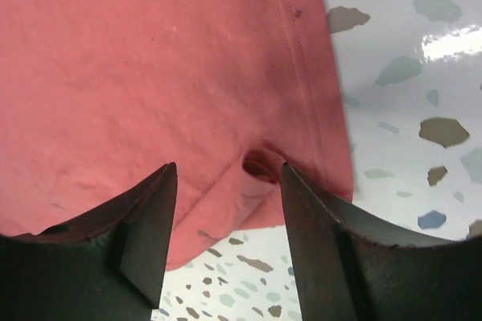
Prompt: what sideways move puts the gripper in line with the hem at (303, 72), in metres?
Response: right: 0.039 metres

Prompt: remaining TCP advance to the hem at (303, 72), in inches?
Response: 1.9 inches

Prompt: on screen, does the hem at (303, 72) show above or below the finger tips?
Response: above

